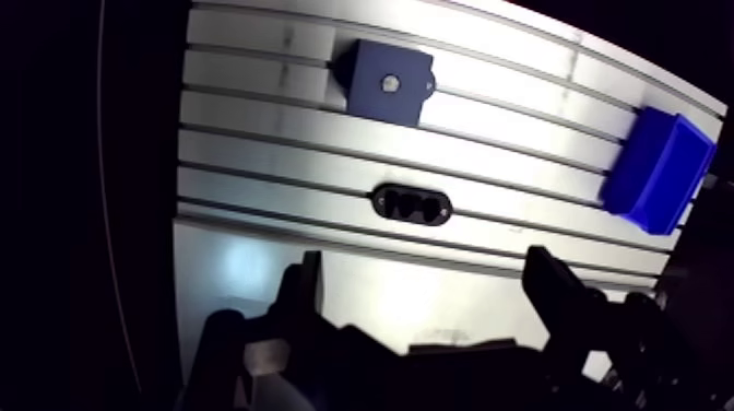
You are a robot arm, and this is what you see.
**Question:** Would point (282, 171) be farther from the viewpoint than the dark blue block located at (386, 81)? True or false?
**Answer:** true

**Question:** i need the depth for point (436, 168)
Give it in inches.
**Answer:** roughly 20.3in

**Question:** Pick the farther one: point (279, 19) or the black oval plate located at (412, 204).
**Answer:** the black oval plate located at (412, 204)

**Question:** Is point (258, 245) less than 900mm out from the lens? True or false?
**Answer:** true

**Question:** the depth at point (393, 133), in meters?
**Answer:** roughly 0.493m

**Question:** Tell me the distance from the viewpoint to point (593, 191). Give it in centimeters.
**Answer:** roughly 52.4cm

